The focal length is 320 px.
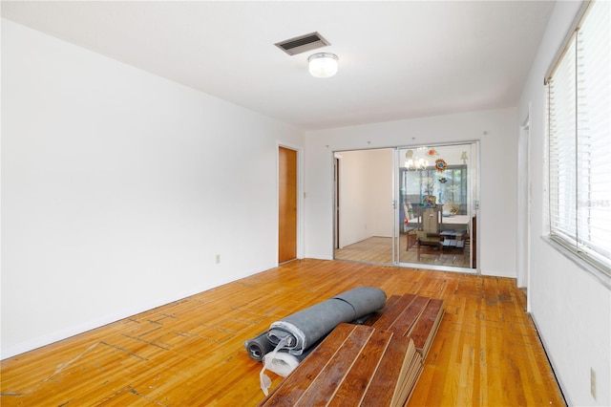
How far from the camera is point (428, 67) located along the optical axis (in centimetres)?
333

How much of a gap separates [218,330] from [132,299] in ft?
3.59

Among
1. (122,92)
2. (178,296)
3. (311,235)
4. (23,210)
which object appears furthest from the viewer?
(311,235)

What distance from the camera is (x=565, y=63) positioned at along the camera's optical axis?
2143mm

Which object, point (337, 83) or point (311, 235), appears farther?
point (311, 235)

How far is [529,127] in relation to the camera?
3.46 m

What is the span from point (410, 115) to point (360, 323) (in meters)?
3.65

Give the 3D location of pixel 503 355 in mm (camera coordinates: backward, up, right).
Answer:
(-2443, -1165, 1516)

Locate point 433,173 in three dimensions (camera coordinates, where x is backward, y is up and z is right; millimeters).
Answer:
(-5289, 498, 2127)

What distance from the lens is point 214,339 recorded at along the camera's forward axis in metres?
2.76

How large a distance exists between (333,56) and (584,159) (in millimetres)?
2138

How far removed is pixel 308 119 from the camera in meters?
5.56

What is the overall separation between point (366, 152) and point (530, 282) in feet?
20.4

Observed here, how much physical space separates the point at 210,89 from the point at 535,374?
424 centimetres

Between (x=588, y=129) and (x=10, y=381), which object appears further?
(x=10, y=381)

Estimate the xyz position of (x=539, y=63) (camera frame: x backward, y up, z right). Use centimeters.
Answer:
(-288, 126, 211)

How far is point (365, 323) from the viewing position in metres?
2.99

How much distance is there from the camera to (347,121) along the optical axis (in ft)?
18.7

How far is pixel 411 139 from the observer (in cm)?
548

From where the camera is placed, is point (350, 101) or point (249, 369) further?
point (350, 101)

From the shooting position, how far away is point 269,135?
548cm

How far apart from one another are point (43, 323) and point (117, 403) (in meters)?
1.33

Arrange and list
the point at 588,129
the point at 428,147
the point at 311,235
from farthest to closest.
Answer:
1. the point at 311,235
2. the point at 428,147
3. the point at 588,129
